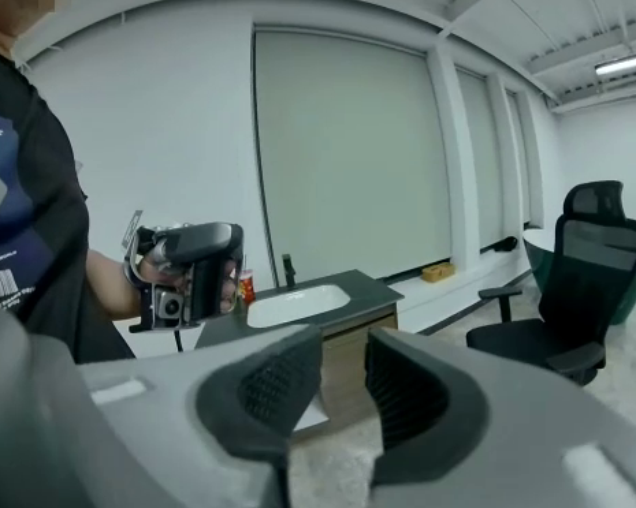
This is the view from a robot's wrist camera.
Where in the image do you see a basin, and how far from the camera (in millimetres)? Answer: <294, 303>, 930 mm
I'd like the distance from the camera to the spot at <302, 52>. (in millimetres) Answer: 1059
